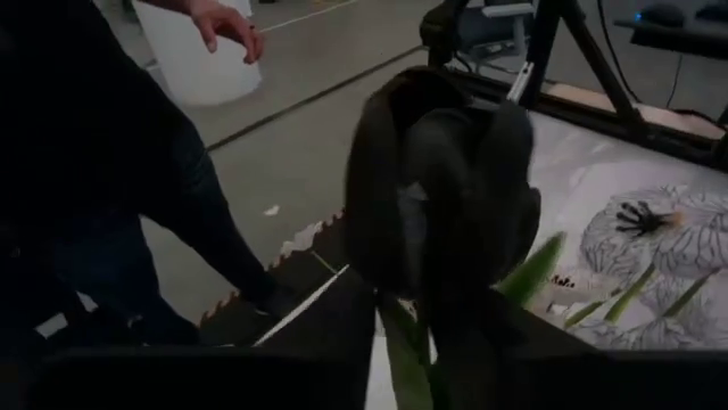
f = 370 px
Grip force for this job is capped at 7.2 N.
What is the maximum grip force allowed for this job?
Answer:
The grip force is capped at 7.2 N.
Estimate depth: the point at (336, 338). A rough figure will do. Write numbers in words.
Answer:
Six centimetres.
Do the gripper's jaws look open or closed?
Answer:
Mostly closed
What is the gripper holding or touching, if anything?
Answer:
It seems to be holding a dark, tulip-shaped flower by its green stem.
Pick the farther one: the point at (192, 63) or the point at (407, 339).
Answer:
The point at (192, 63).
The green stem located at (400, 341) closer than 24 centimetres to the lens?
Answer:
Yes.
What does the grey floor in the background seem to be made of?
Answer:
Smooth concrete, by the look of it
